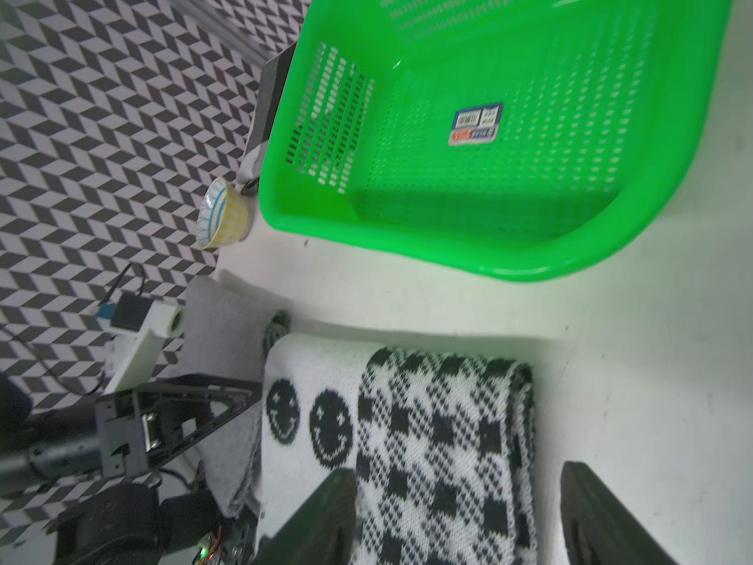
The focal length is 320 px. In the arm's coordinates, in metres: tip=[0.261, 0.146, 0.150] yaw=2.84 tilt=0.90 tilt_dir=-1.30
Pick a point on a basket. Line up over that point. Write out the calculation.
Basket: at (519, 198)
Spot straight below the gripper: (556, 420)
Offset right in the picture ~ -0.013 m
Offset up in the picture ~ 0.157 m
Picture right, in the arm's axes = (cos(yaw), sin(yaw)) = (cos(2.84), sin(2.84)) = (-0.955, 0.297)
Picture up, in the arm's axes = (-sin(yaw), cos(yaw)) = (-0.297, -0.955)
Move = offset right * picture right + offset up * picture up = -0.013 * (-0.955, 0.297) + 0.157 * (-0.297, -0.955) = (-0.034, -0.154) m
New position = tip + move = (0.261, 0.146) + (-0.034, -0.154) = (0.227, -0.008) m
Length of the move = sqrt((-0.034)**2 + (-0.154)**2) = 0.158 m
Already lined up (within 0.02 m)? 0.158 >= 0.02, so no
